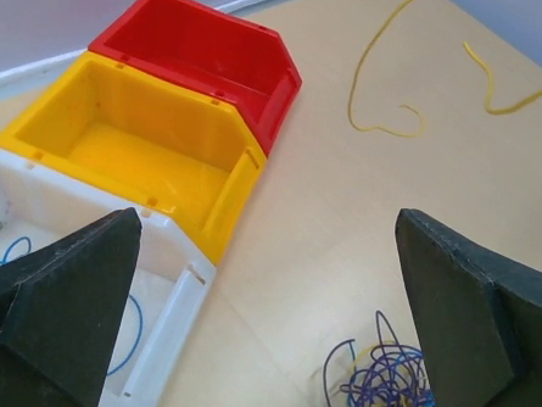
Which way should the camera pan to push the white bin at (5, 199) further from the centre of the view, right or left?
Right.
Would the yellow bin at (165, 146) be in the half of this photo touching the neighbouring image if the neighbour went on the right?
No.
